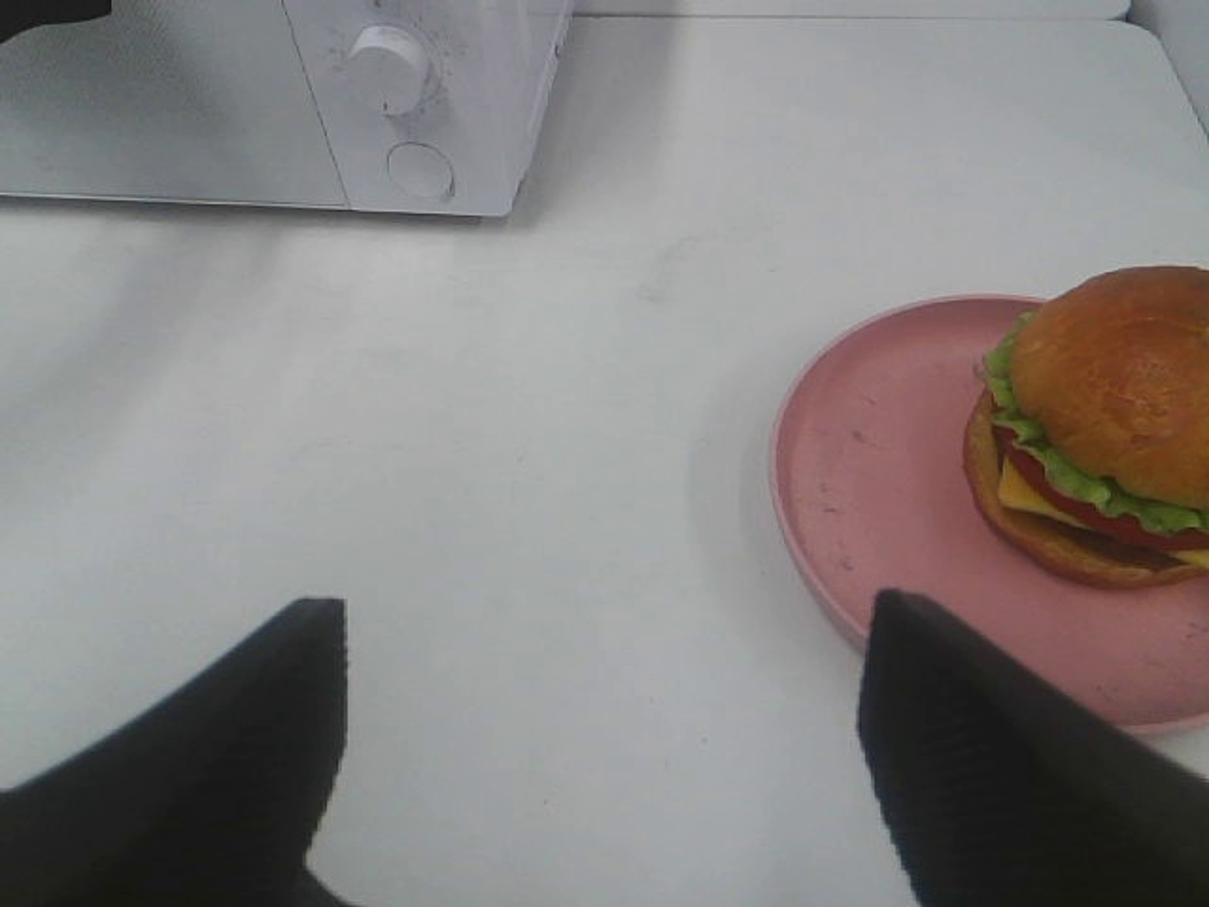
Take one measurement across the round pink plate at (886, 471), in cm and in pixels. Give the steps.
Actual size ≈ 18.3 cm
Opposite edges: (851, 330), (1084, 701)
Size in pixels = √((1084 − 851)² + (701 − 330)²) = 438 px
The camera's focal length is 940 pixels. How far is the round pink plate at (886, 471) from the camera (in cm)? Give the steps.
Distance from the camera = focal length × actual size / size in pixels = 940 × 18.3 / 438 = 39.3 cm
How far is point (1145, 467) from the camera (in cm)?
32.3
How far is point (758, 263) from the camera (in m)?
0.51
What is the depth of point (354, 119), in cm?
46.4
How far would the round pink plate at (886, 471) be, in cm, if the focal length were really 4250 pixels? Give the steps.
Distance from the camera = focal length × actual size / size in pixels = 4250 × 18.3 / 438 = 177.6 cm
